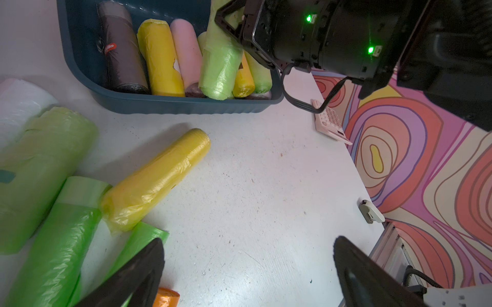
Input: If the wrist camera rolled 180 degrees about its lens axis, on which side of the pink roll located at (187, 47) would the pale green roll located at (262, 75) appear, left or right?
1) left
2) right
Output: 1) left
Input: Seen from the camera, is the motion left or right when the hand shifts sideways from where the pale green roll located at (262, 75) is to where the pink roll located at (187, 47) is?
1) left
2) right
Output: 1) left
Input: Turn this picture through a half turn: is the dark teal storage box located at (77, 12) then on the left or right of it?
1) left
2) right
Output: 2) right
